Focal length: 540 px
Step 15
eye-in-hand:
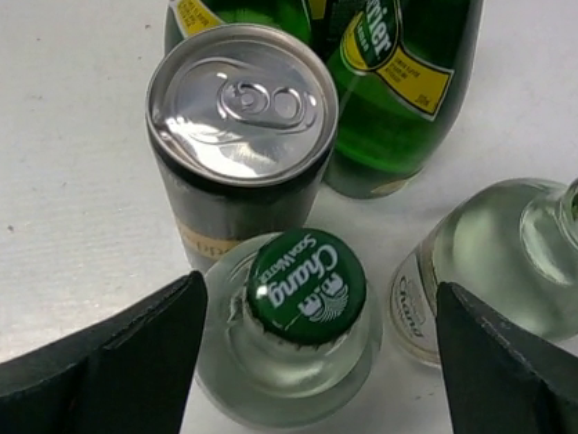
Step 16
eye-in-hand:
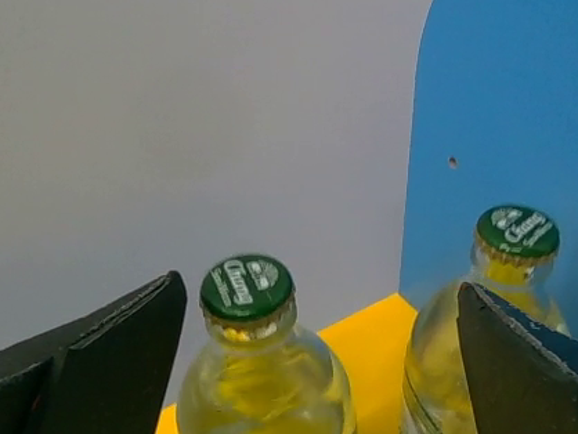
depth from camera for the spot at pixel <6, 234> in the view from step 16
Approximately 0.36 meters.
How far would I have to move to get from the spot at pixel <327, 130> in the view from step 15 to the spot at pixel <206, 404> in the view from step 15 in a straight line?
Approximately 0.17 meters.
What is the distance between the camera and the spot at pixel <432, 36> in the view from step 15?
Approximately 0.19 meters.
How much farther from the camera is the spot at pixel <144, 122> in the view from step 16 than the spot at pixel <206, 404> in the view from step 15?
0.10 meters.
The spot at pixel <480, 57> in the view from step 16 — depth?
Approximately 0.24 meters.
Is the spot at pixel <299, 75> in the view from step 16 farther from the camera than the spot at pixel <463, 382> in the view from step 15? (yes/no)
Yes.
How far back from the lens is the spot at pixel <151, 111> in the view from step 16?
Approximately 0.36 meters.
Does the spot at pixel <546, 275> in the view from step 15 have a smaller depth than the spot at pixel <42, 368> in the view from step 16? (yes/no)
No.
